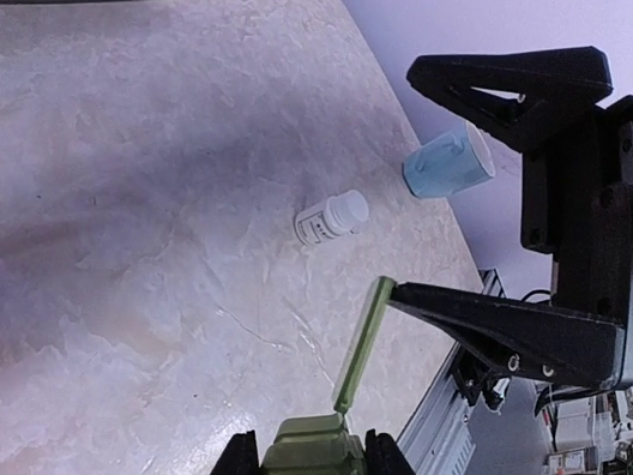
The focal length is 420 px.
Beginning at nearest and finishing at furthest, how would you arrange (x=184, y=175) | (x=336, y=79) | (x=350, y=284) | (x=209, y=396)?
(x=209, y=396) → (x=184, y=175) → (x=350, y=284) → (x=336, y=79)

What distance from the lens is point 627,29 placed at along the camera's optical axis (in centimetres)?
48.5

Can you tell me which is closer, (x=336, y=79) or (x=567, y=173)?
(x=567, y=173)

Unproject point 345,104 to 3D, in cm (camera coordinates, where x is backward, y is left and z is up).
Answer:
(-52.0, -3.8, 16.8)

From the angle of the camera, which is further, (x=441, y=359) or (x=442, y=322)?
(x=441, y=359)

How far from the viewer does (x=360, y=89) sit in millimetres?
571

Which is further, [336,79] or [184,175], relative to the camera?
[336,79]

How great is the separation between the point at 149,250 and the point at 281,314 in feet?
0.384

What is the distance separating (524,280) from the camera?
0.728 metres

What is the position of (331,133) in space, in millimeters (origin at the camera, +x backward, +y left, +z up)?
(-472, -17, 118)

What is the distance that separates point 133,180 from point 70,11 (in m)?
0.154

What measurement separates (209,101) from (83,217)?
162mm

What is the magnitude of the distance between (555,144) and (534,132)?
13mm

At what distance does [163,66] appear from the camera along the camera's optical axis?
316 millimetres

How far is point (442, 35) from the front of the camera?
663 mm

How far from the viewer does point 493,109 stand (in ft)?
0.541

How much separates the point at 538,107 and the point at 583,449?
2.729ft

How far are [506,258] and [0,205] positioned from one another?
2.489 ft

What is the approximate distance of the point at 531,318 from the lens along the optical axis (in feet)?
0.377

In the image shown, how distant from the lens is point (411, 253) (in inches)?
20.35

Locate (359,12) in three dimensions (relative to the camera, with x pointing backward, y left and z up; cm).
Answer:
(-72.9, -8.3, 42.8)

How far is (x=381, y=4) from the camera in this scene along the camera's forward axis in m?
0.700

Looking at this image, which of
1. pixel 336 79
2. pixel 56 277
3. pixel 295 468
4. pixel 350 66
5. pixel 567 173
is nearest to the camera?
pixel 295 468
